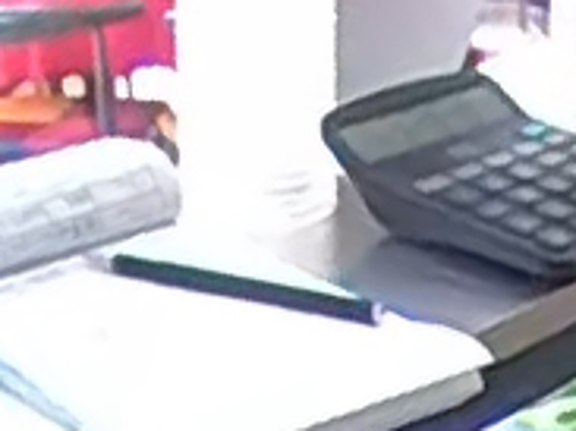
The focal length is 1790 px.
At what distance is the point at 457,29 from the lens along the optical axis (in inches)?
35.95

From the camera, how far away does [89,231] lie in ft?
2.462

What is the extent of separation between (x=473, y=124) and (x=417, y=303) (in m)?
0.146

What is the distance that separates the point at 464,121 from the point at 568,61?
20.2 centimetres

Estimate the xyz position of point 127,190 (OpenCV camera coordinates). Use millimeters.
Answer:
(-68, -11, 755)

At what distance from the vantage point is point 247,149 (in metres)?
0.869

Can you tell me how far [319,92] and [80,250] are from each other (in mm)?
176

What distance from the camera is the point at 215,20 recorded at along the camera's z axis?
0.772 m

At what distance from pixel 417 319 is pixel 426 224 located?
0.248ft

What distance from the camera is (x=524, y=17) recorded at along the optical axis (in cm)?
94.8

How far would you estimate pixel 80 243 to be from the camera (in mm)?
752

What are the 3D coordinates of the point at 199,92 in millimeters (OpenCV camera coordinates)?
(-40, -56, 815)

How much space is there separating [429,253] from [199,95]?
0.142m

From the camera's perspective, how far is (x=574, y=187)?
0.772 m

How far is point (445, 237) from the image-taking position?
2.461 ft

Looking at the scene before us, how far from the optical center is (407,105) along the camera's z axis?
0.820 m

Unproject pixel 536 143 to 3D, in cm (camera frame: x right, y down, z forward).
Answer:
(11.4, -3.3, 81.7)

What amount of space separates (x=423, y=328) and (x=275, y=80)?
190 millimetres
